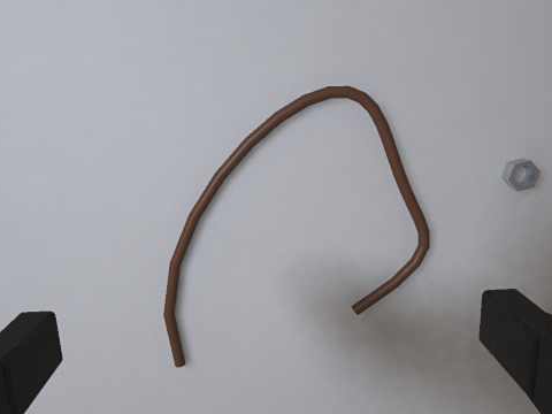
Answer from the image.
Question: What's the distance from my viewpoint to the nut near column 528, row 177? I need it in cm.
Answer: Looks like 22.0 cm.

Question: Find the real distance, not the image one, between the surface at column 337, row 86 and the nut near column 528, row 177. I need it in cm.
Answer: approx 9.9 cm

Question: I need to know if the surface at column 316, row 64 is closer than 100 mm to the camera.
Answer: no

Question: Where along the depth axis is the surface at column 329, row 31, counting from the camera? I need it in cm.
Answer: Roughly 20.3 cm.

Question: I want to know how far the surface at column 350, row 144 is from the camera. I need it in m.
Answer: Around 0.215 m.

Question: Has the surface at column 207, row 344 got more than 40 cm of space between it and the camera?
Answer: no

